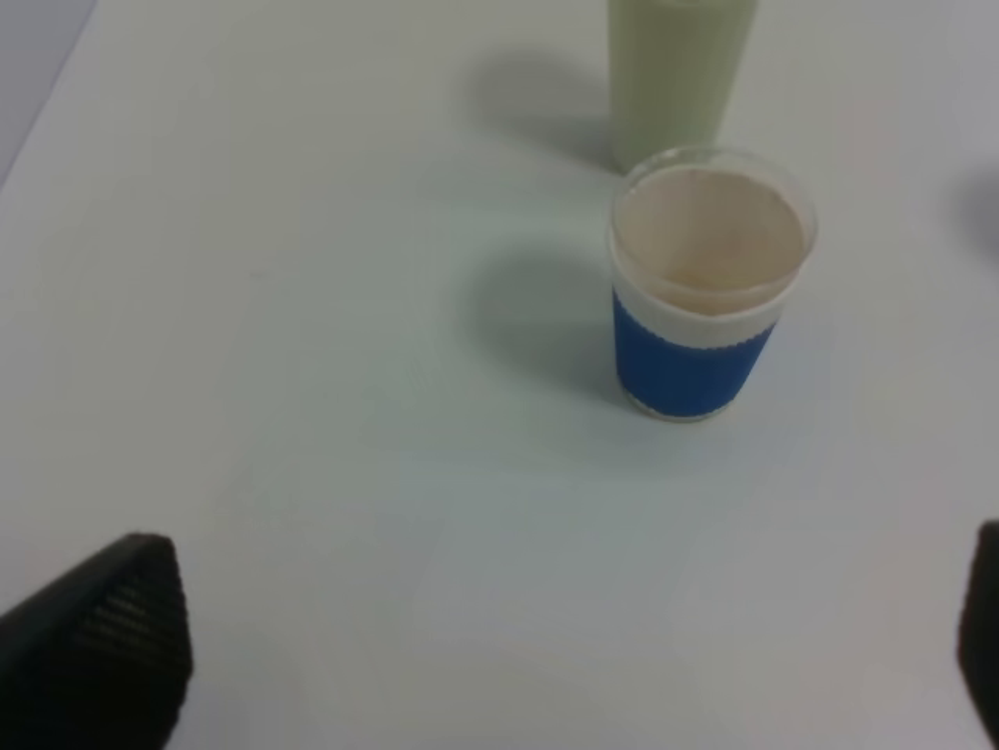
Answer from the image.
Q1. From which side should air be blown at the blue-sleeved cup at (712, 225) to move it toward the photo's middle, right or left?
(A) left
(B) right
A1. B

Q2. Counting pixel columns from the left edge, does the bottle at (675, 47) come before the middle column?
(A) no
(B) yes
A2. A

